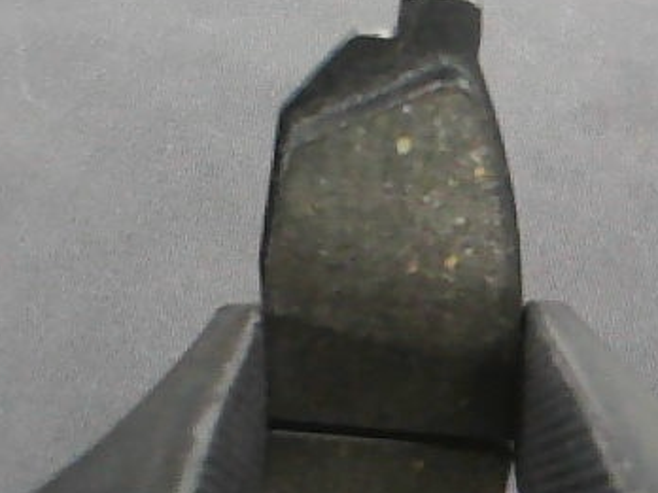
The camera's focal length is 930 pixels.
What's the length of the vector from pixel (290, 80) to pixel (409, 233), in cm? Round it. Just the number.
35
Of the two, pixel (290, 80) and pixel (69, 352), which is closest to the camera?
pixel (69, 352)
What is the distance between pixel (50, 97) and pixel (14, 25), measured point to point, in cm? Round it. Just the number.
7
Find the distance between pixel (14, 25) and the camera. In cm, please. Round it. Just the number.
51
Along the viewing direction, how far away is pixel (108, 218), in cm? Round it. Just the number.
41
hey which is further back, pixel (409, 233) or pixel (208, 297)
pixel (208, 297)
In this picture, how far from the camera is pixel (50, 97), in cm? Round it. Just the number.
47
How far does pixel (108, 218) sit from pixel (208, 297), in cm? Round it. Just the number.
6
